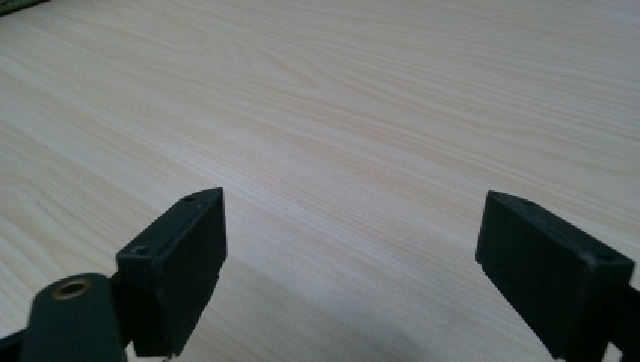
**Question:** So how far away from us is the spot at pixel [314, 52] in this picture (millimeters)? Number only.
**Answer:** 262

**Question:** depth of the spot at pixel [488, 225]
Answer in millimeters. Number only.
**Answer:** 92

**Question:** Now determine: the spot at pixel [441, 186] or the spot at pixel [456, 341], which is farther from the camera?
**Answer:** spot at pixel [441, 186]

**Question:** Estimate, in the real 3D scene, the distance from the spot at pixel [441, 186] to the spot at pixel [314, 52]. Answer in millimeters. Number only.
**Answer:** 154

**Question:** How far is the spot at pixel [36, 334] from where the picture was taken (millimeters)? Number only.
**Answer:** 50

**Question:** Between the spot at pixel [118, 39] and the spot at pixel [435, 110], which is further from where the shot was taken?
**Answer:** spot at pixel [118, 39]

